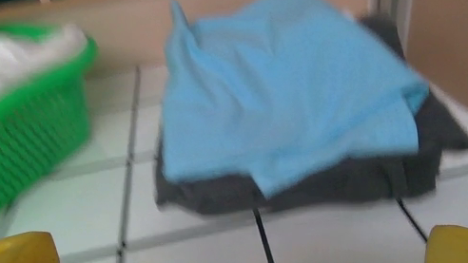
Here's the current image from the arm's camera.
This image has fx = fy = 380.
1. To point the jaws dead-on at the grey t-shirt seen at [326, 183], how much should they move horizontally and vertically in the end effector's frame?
right by 0.063 m / down by 0.088 m
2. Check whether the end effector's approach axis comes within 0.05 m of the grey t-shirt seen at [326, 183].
no
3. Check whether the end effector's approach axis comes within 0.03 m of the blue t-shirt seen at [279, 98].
no
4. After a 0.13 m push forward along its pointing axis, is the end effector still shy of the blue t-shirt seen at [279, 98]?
yes
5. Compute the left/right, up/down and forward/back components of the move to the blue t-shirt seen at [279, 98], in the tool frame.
right by 0.036 m / down by 0.052 m / forward by 0.205 m
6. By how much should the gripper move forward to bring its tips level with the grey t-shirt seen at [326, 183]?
0.142 m
